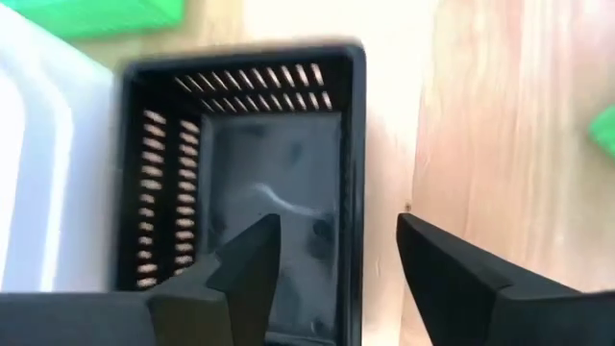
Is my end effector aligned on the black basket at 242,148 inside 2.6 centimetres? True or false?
False.

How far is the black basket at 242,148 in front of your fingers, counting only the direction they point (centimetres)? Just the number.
9.1

